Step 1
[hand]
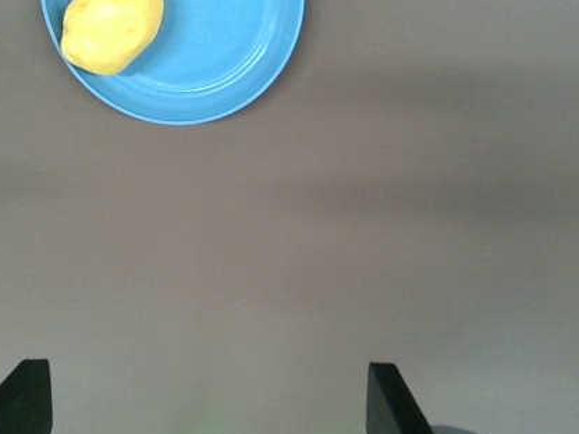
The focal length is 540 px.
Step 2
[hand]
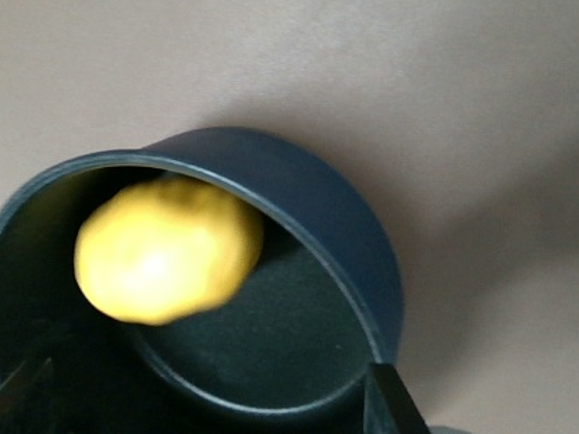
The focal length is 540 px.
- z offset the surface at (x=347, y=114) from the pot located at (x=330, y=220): 1.7 inches
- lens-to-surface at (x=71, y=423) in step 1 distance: 23.8 inches
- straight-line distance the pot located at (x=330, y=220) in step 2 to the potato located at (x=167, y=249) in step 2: 2.5 inches
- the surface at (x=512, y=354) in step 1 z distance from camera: 23.2 inches
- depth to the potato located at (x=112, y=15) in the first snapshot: 14.5 inches
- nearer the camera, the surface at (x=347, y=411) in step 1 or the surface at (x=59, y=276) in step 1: the surface at (x=59, y=276) in step 1
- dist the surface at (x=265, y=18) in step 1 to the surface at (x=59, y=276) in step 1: 12.4 inches
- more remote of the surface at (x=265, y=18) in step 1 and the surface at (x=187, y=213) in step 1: the surface at (x=187, y=213) in step 1
